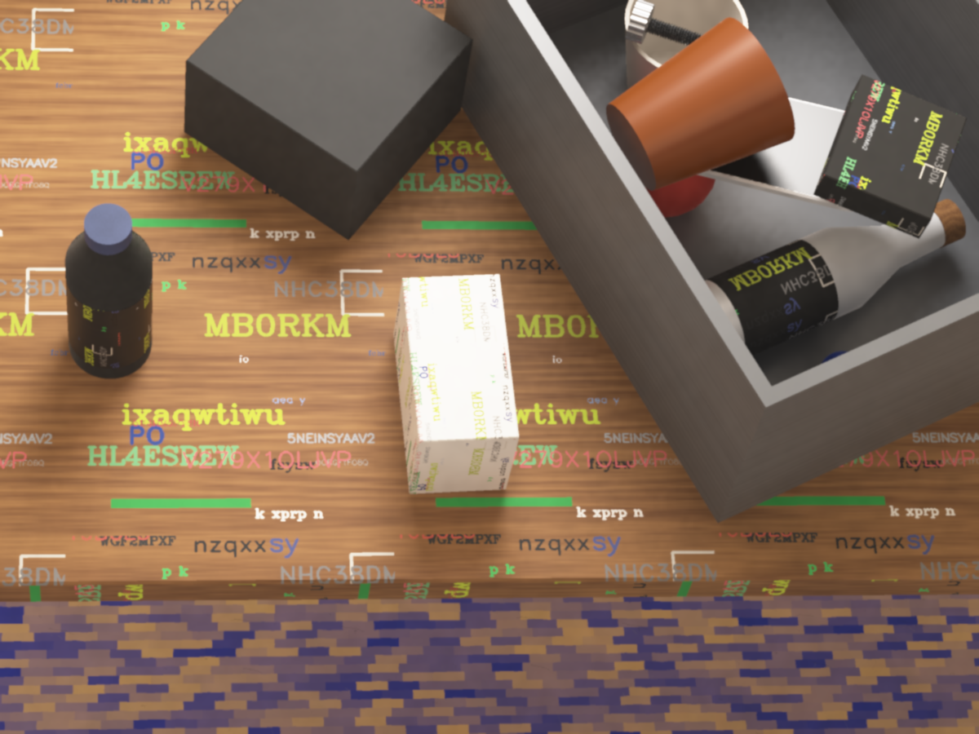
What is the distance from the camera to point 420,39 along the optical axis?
6.514ft

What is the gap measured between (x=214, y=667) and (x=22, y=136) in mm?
862

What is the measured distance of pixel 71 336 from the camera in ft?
6.29

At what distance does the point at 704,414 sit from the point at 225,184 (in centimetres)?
38.4

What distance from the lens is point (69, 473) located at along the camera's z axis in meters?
1.91

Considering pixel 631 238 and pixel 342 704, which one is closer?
pixel 631 238

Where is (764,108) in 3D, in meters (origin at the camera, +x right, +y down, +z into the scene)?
(0.177, -0.166, 1.872)

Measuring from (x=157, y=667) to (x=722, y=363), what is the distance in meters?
1.07

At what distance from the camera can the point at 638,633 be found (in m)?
2.82

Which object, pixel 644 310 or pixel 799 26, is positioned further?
pixel 799 26

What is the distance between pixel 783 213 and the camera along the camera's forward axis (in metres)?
2.06

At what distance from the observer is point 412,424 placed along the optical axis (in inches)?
74.40

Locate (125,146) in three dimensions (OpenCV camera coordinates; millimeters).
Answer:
(-254, -154, 2027)

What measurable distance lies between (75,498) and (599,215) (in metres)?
0.39

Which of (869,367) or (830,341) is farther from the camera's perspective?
(830,341)

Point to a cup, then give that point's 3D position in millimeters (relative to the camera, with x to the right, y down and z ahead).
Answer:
[702, 108], at (137, -166, 1866)

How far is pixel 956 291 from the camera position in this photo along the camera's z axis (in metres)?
2.04

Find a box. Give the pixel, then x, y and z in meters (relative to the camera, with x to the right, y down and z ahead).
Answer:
[890, 156], at (0.264, -0.138, 1.916)

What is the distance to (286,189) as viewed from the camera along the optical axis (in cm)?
200.8
